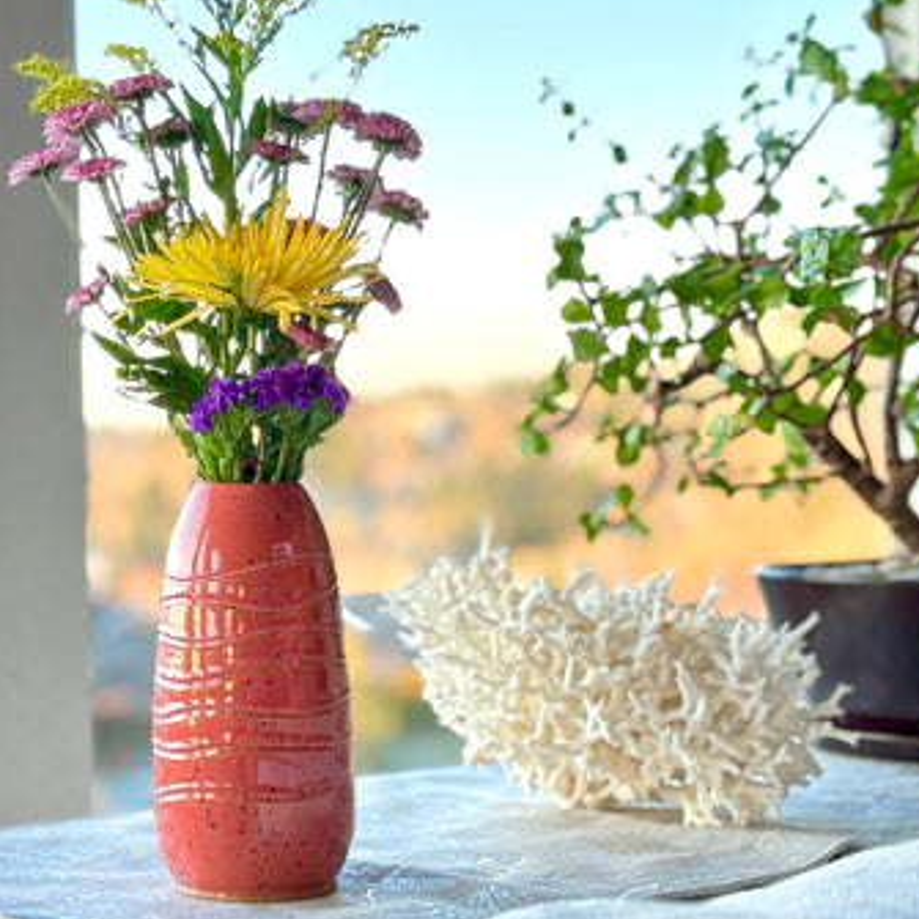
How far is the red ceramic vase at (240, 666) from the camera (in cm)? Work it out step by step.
Edge pixels: (255, 482), (255, 901)
Real span ≈ 23.5 cm
Span in pixels = 901 - 482 = 419 px
Focal length ≈ 1860 px
Depth = focal length × real span / span in pixels = 1860 × 23.5 / 419 = 104.3 cm
